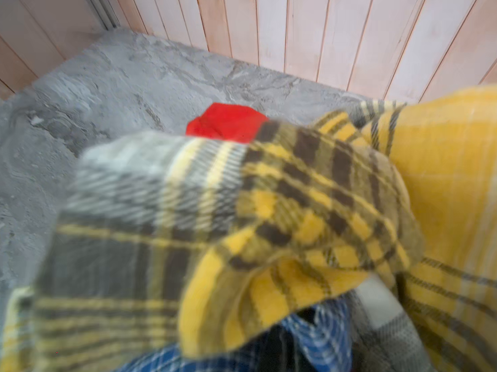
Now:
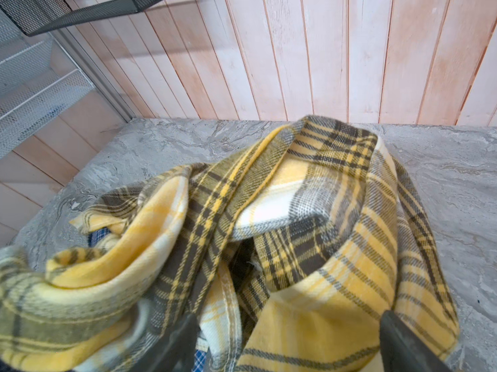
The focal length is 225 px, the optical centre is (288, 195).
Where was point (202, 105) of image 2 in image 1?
[217, 36]
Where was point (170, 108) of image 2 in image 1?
[172, 27]
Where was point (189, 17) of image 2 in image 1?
out of view
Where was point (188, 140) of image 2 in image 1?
[197, 74]
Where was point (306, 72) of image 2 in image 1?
[358, 32]
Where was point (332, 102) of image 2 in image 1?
[375, 75]
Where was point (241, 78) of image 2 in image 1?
[278, 16]
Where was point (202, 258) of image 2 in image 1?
moved
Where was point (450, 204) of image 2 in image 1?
hidden
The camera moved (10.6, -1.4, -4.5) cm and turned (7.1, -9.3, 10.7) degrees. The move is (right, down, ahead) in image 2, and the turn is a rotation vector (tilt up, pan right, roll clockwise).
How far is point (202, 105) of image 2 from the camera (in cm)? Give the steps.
Match in image 1: (217, 36)
Lens distortion: small, but non-square pixels can throw off triangulation
Depth by eye ≈ 61.3 cm
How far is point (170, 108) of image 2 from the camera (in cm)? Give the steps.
Match in image 1: (172, 27)
Lens distortion: small, but non-square pixels can throw off triangulation
Depth by eye ≈ 66.6 cm
